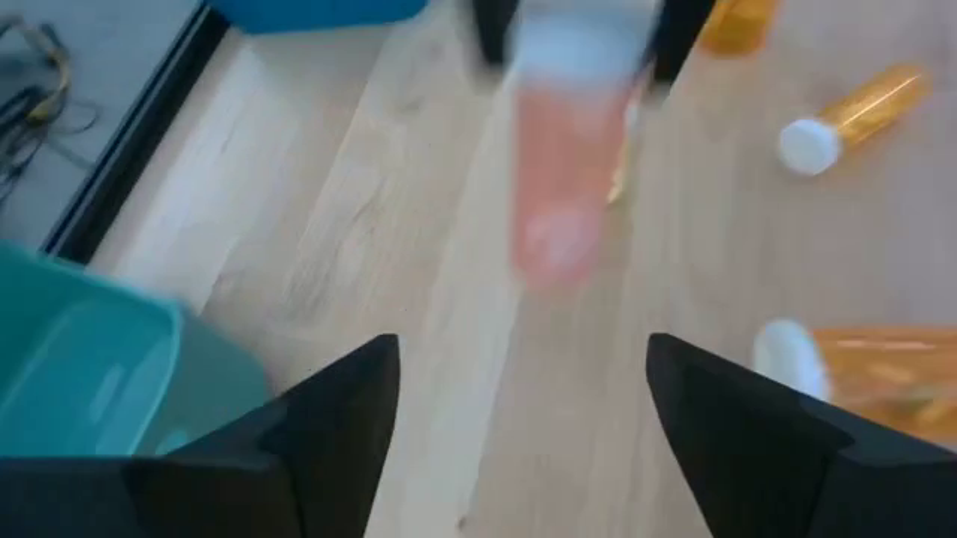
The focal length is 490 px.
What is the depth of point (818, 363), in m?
0.159
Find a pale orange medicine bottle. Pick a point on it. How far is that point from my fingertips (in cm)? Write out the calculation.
Where the fingertips would meet: at (527, 358), depth ≈ 11.0 cm
Pale orange medicine bottle: at (818, 136), depth ≈ 21.2 cm
Forward = object depth − fingertip depth = 21.2 − 11.0 = 10.2 cm
Right of the fingertips ≈ 13.9 cm
Down from the fingertips ≈ -8.0 cm
Distance = √(forward² + right² + down²) = √(10.2² + 13.9² + (-8.0)²) = 19.0 cm
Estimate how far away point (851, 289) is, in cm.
20.6
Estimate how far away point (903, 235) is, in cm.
21.0
